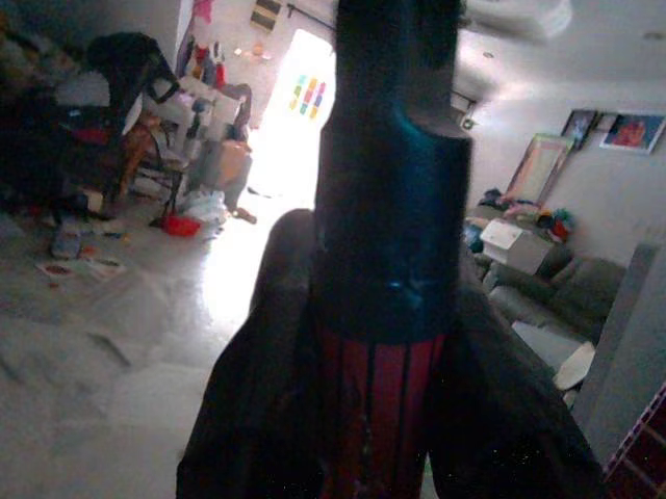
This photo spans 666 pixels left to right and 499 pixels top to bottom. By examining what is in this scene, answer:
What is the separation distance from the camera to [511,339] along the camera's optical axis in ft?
0.20

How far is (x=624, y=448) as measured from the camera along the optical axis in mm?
593

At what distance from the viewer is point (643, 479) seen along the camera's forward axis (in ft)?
1.77

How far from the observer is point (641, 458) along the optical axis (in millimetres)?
557

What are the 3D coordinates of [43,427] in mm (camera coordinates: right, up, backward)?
(-727, -447, -1048)

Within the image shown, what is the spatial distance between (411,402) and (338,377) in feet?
0.04

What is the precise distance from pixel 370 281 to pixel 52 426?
51.47 inches

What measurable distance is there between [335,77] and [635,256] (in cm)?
99.3

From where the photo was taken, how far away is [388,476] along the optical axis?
69mm

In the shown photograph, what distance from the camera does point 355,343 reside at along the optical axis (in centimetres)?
6.1

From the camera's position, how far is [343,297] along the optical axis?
0.198 feet

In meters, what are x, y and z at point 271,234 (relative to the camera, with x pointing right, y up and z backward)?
(-0.014, 0.003, -0.093)

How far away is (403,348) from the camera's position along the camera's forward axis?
0.06 metres

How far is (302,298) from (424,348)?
0.02 m

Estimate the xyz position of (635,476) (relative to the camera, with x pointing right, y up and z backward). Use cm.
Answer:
(39.0, -29.9, -55.2)

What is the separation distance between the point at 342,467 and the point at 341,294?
0.03m

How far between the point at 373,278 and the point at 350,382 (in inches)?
0.67

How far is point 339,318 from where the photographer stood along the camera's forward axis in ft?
0.20
